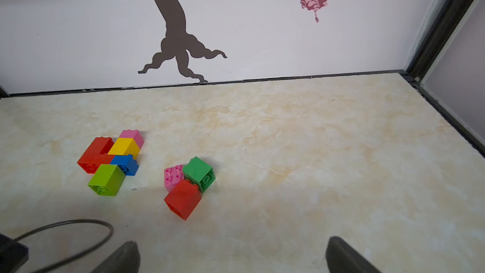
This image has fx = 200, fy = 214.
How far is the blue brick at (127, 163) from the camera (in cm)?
33.1
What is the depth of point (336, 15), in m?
0.456
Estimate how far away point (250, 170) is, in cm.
34.1
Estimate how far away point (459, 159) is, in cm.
31.4
